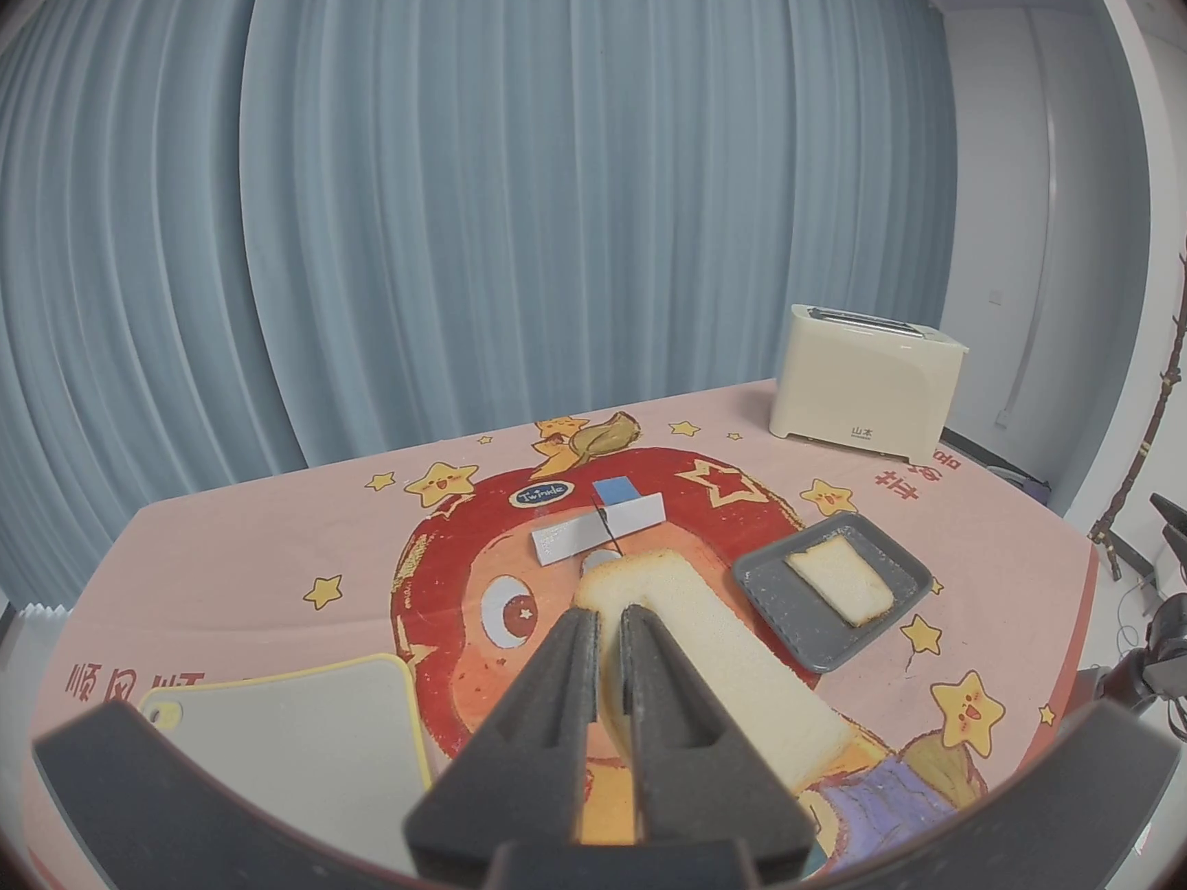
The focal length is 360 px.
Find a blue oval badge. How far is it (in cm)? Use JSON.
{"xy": [540, 494], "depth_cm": 35.9}
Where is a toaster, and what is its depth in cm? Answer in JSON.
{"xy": [861, 381], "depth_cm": 36.2}
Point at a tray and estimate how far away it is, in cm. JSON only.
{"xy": [815, 634], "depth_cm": 19.9}
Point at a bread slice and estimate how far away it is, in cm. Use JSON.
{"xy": [829, 568], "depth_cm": 23.7}
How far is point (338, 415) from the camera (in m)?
0.832
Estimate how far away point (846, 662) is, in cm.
18.1
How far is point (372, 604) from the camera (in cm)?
23.3
